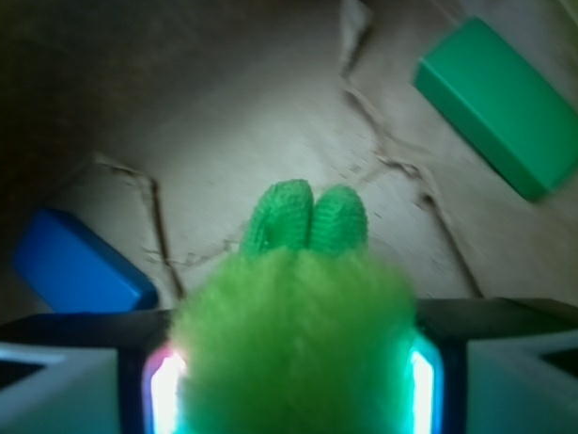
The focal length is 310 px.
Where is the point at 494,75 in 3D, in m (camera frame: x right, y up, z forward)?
(0.077, 0.053, 0.112)

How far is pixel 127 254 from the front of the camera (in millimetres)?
137

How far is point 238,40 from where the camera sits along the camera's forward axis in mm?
143

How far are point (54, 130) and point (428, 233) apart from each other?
0.555 ft

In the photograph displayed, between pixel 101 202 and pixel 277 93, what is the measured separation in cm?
9.9

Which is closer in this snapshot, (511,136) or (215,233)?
(511,136)

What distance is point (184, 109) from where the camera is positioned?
0.15 metres

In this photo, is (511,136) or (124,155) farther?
(124,155)

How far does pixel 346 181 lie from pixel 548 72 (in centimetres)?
9.1

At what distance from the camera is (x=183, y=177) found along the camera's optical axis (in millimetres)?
145

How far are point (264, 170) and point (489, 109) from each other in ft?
0.30

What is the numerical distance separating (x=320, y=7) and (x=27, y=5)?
12.0cm

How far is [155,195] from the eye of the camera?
0.473 ft

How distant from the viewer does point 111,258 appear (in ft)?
0.42

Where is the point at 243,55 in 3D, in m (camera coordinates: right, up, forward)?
(-0.021, 0.077, 0.146)

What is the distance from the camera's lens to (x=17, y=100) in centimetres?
11.4

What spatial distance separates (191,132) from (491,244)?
0.448 ft

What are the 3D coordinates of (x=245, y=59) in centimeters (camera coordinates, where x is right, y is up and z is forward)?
(-2.1, 7.5, 14.7)

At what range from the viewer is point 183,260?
0.14m

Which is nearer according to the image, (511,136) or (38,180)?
(511,136)

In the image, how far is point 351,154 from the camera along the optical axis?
5.30 inches
